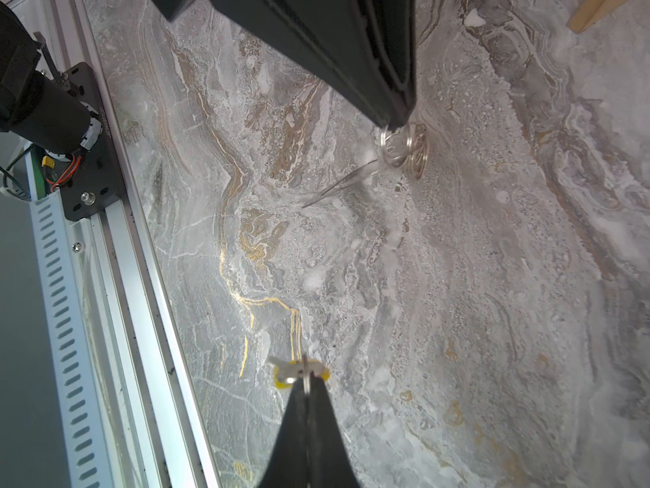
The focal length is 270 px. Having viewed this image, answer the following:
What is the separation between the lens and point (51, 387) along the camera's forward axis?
0.822 ft

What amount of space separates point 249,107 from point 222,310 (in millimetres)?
202

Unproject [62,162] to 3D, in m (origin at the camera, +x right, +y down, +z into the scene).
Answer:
(-0.306, -0.089, 0.297)

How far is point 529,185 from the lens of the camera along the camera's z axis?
0.786 ft

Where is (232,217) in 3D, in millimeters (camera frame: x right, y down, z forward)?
(-93, -25, 267)

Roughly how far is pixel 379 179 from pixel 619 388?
219 millimetres

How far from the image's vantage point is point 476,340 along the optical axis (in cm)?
22.0

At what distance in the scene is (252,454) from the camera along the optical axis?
22.1cm

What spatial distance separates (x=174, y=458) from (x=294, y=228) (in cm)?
21.0

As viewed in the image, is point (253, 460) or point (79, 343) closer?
point (253, 460)

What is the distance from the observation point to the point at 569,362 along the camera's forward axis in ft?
0.690

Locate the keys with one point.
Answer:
(284,373)

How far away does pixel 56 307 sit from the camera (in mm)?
268

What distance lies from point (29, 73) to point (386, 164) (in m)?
0.334

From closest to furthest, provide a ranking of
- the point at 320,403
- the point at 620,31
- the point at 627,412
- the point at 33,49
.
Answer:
the point at 320,403 → the point at 627,412 → the point at 33,49 → the point at 620,31

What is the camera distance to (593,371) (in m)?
0.207

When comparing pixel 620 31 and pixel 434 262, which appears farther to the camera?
pixel 620 31

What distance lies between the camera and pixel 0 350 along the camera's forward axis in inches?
10.44
